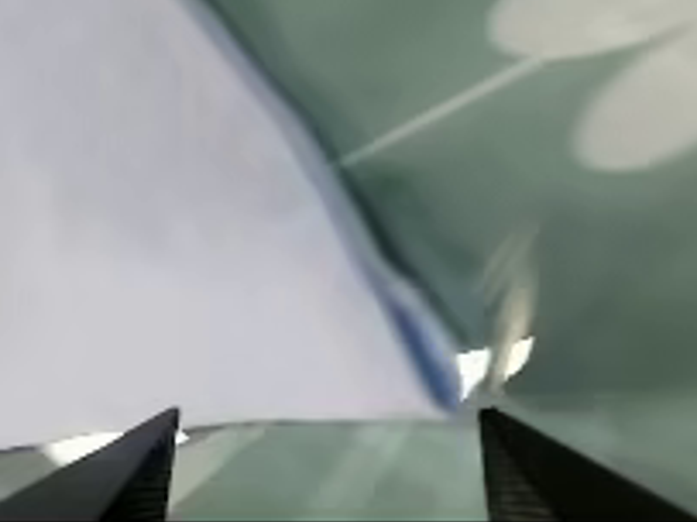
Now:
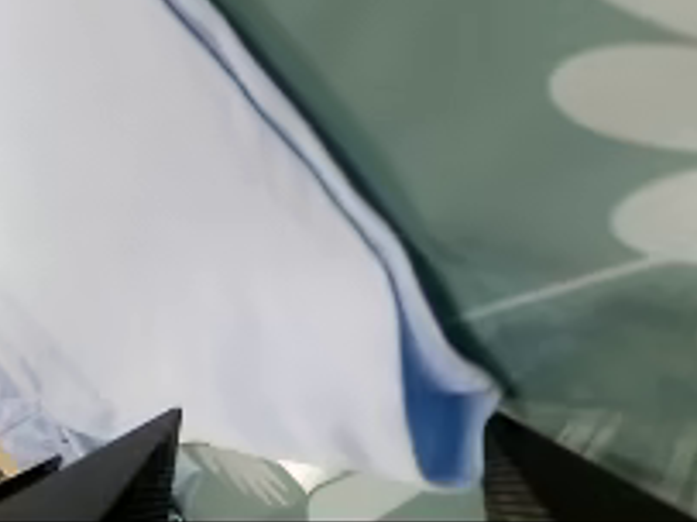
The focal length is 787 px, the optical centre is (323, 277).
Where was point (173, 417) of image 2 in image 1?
on the gripper
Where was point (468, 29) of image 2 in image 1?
out of view
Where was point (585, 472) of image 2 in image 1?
on the gripper
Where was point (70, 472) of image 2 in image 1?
on the gripper
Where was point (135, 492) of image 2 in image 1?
on the gripper
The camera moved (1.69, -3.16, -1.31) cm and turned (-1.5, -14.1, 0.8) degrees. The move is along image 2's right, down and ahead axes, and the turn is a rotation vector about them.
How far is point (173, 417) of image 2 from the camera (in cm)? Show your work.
Same point in image 1: it moves with the camera, so can't triangulate
Depth ≈ 18.7 cm
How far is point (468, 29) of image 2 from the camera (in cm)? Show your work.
Same point in image 1: out of view, so can't triangulate
Depth ≈ 11.3 cm
